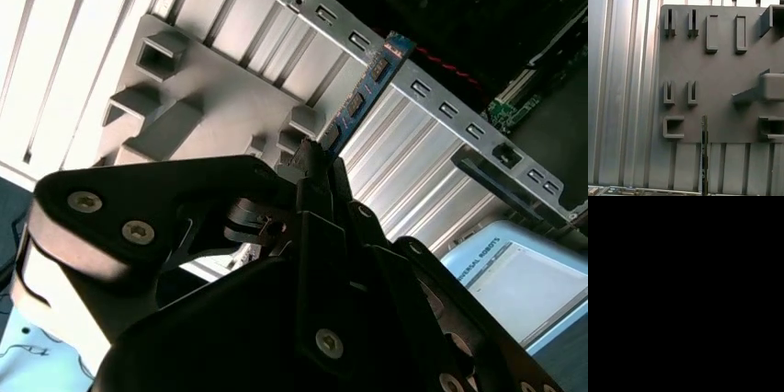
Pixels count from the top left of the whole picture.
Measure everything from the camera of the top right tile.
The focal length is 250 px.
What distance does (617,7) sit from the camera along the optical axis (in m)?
0.409

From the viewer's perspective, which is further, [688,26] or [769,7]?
[688,26]

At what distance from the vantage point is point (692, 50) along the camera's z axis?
400 millimetres

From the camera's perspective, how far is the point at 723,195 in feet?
1.232

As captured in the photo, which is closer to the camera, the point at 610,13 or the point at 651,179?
the point at 651,179

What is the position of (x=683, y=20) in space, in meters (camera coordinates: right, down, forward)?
(-0.003, -0.121, 0.405)

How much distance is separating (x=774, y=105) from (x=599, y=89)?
0.913 ft

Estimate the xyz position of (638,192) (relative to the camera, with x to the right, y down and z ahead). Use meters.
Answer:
(-0.069, 0.138, 0.351)

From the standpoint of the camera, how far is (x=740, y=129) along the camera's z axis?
0.391 metres

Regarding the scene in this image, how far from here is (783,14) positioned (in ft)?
1.275

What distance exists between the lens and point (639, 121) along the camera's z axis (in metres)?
0.392

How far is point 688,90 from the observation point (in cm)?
36.9

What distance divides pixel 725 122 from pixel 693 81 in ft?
0.266

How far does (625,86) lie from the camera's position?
0.397 meters

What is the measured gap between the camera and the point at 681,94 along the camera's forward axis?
39.3 cm

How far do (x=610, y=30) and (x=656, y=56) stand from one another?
0.273ft

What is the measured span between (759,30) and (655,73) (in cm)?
17.9

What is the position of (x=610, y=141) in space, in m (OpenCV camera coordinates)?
(-0.118, 0.069, 0.388)

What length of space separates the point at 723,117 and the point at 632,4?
0.761ft

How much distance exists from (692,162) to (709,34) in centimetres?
20.2
